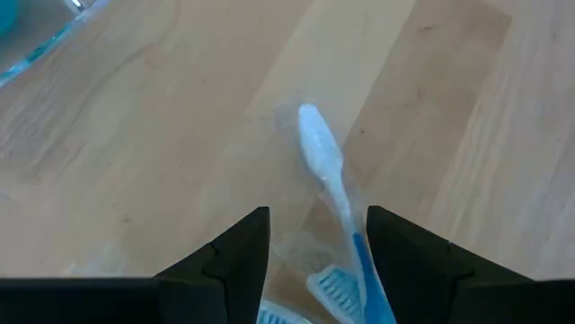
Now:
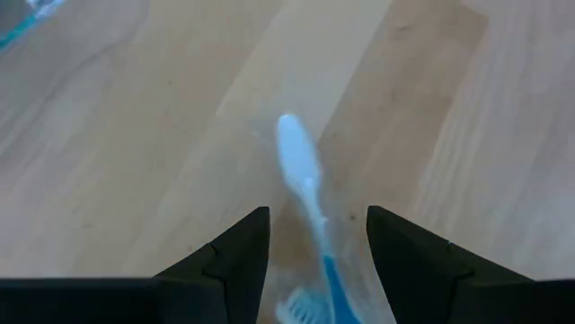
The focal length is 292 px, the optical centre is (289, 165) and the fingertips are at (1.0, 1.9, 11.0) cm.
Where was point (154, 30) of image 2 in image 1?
[189, 31]
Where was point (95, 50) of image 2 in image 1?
[132, 52]
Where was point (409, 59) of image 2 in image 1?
[434, 58]
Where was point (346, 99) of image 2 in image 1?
[373, 97]
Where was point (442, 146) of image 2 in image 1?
[467, 143]
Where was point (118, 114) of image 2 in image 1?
[154, 112]
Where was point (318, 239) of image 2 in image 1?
[346, 222]
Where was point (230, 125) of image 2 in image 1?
[259, 121]
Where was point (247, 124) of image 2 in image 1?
[275, 120]
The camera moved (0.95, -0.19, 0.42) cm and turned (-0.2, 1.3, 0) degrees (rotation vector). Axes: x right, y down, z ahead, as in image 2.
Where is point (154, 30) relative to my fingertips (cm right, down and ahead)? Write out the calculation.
In image 1: (189, 31)
Lens distortion: small
Corrected for the turn = (189, 31) rotated by (0.2, -1.3, 0) degrees = (181, 29)
Disparity in x = 181 - 154 = 27 px
Pixels from centre = 181 - 289 = -108 px
Depth = (focal length × move right - pixels from centre × move ahead) / disparity = (292 × 0.95 - (-108) × 0.42) / 27 = (277.4 - (-45.36)) / 27 = 322.76 / 27 = 12.0 cm
Right of the camera = (x - centre x) × depth / focal length = (154 - 289) × 12.0 / 292 = -5.5 cm
Down from the camera = (y - centre y) × depth / focal length = (30 - 165) × 12.0 / 292 = -5.5 cm
Offset = (right, down, depth) - fingertips = (-5.5, -5.5, 12.0) - (1.0, 1.9, 11.0) = (-6.5, -7.4, 1.0) cm
Between the fingers? no
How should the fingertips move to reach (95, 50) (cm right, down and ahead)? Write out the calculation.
In image 1: (132, 52)
Lens distortion: small
Corrected for the turn = (132, 52) rotated by (0.2, -1.3, 0) degrees = (123, 49)
Disparity in x = 123 - 95 = 28 px
Pixels from centre = 123 - 289 = -166 px
Depth = (focal length × move right - pixels from centre × move ahead) / disparity = (292 × 0.95 - (-166) × 0.42) / 28 = (277.4 - (-69.72)) / 28 = 347.12 / 28 = 12.4 cm
Right of the camera ≈ -8.4 cm
Down from the camera ≈ -4.9 cm
Offset = (right, down, depth) - fingertips = (-8.4, -4.9, 12.4) - (1.0, 1.9, 11.0) = (-9.4, -6.8, 1.4) cm
Between the fingers? no
